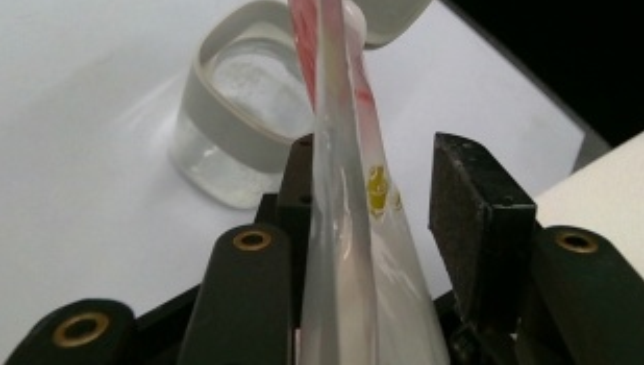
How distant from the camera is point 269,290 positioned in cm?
6.4

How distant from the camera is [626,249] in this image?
0.12 m

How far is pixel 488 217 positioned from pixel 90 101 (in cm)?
27.6

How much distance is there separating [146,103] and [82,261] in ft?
0.35

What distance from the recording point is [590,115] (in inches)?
50.92

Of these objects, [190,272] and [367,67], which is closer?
[190,272]

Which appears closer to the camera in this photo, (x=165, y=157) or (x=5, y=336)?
(x=5, y=336)

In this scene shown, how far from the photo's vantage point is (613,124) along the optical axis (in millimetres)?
1260

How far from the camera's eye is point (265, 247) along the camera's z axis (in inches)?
2.89

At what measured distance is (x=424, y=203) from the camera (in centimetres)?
35.3

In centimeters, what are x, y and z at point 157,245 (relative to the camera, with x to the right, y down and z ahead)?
(-9.5, 3.6, 26.7)

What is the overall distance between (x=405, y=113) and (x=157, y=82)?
196 mm

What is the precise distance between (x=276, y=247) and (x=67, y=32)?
0.29 meters

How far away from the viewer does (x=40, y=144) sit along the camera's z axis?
26.2 cm

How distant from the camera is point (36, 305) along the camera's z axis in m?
0.23

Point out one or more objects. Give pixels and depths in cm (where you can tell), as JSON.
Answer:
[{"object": "jar", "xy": [240, 124], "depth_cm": 20.5}, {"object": "bag", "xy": [347, 228]}]

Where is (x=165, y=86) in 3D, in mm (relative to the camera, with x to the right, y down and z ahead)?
(-105, -65, 306)

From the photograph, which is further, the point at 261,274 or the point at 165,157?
the point at 165,157
